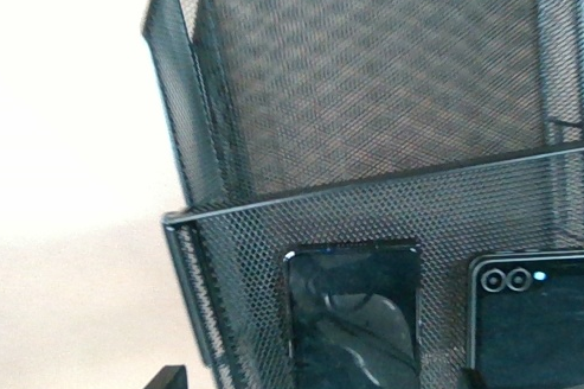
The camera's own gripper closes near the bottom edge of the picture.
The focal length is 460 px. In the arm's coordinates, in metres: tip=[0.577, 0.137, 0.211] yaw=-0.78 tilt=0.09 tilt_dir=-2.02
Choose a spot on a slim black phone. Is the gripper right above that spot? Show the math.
Slim black phone: at (352, 293)
Where the gripper would land: (330, 296)
Offset right in the image ≈ 0.011 m
Offset up in the image ≈ 0.001 m
Image right, in the arm's axes = (cos(yaw), sin(yaw)) = (cos(-0.78), sin(-0.78)) = (0.711, -0.703)
Image up, in the arm's axes = (-sin(yaw), cos(yaw)) = (0.703, 0.711)
Move = offset right × image right + offset up × image up = 0.011 × (0.711, -0.703) + 0.001 × (0.703, 0.711) = (0.009, -0.007) m
New position = tip + move = (0.577, 0.137) + (0.009, -0.007) = (0.586, 0.130) m
Distance to move = √(0.009² + (-0.007)²) = 0.011 m
Lined up (within 0.02 m)? 0.011 < 0.02, so yes
